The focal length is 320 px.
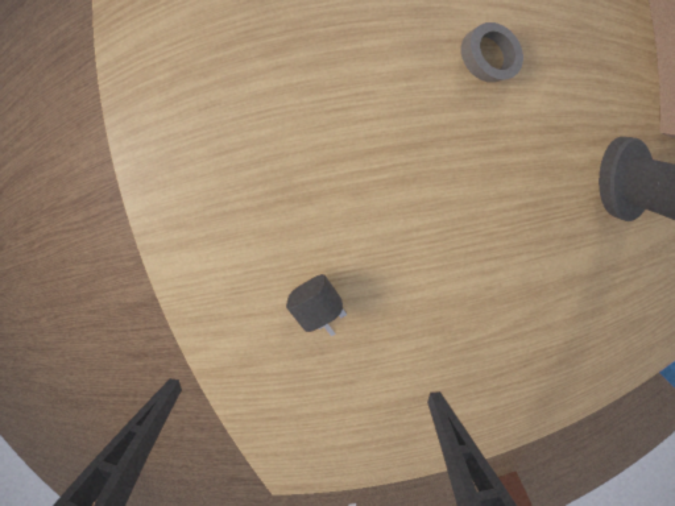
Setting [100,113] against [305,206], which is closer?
[305,206]

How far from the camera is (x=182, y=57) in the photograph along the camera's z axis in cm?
19.5

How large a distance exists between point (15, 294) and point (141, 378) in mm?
935

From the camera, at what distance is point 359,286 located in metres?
0.27

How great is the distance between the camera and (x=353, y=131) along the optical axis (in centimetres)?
22.3

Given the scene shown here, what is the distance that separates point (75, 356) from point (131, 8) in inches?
71.54

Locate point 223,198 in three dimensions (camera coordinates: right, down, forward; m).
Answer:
(-0.089, -0.043, 0.236)

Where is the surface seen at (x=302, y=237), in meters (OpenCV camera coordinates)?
(-0.028, -0.012, 0.250)

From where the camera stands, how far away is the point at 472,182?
23.9 cm

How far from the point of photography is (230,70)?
7.95 inches

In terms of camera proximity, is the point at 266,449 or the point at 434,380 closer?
the point at 434,380

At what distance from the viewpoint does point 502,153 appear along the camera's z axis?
231 millimetres

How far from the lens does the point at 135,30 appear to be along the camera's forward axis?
0.18 metres

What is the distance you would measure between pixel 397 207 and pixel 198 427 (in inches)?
67.55

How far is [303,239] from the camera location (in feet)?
0.82

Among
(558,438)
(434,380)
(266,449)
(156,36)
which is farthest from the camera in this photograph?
(558,438)

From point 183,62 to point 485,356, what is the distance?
39.4cm

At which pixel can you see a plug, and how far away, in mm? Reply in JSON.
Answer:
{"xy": [315, 305], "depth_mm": 231}
